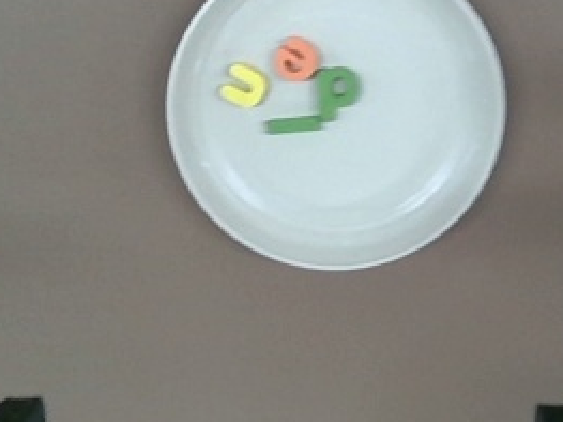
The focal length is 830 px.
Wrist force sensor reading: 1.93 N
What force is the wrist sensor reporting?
The wrist sensor is reporting a force of 1.93 N.
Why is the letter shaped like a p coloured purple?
The p-shaped letter is actually green, not purple.
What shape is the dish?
Round
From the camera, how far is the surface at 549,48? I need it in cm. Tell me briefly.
Estimated at 48.5cm.
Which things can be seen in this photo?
A plate, four colourful letter pieces, dark gripper tips
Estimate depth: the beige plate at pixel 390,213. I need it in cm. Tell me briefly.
Roughly 52.1cm.
